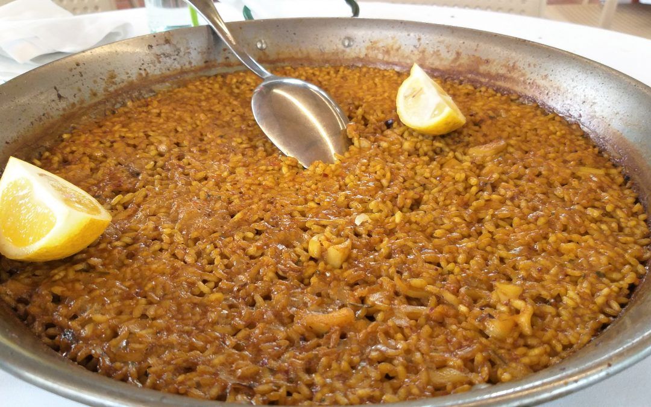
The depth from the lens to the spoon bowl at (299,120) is 0.554 m.
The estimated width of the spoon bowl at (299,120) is 0.057 m.
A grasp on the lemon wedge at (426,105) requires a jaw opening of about 0.039 m.
